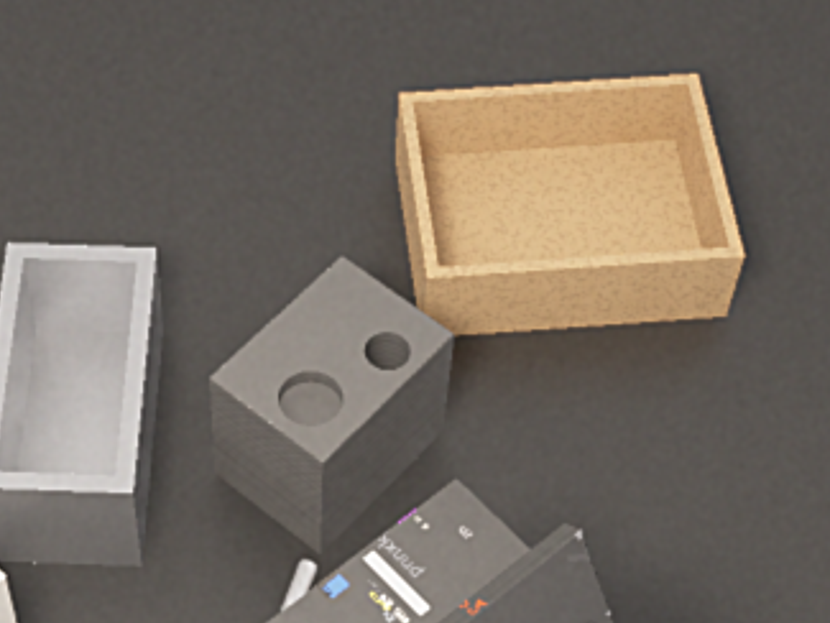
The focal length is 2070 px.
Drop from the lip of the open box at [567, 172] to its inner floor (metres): 0.04 m
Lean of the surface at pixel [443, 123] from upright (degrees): 0°
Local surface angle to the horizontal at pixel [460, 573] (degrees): 0°
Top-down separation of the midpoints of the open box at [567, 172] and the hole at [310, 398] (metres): 0.17 m
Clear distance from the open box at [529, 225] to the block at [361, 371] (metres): 0.03 m
